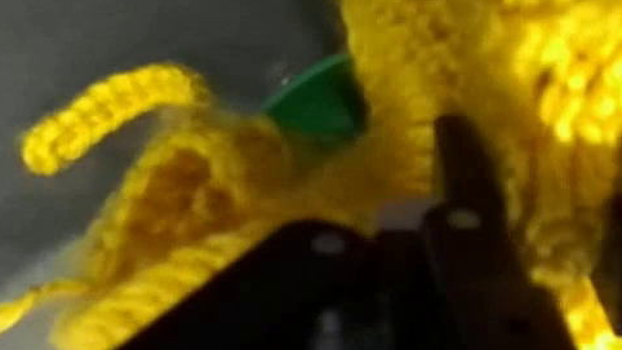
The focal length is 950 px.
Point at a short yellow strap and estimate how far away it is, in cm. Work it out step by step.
Pixel: (154, 87)
Endpoints: (22, 152), (195, 72)
Span in pixels = sqrt((195 - 22)^2 + (152 - 72)^2) = 191 px
Real span ≈ 5.0 cm
Distance from the camera = focal length * real span / span in pixels = 950 * 5.0 / 191 = 24.9 cm
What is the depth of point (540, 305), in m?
0.101
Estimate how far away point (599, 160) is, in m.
0.149
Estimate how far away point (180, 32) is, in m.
0.243
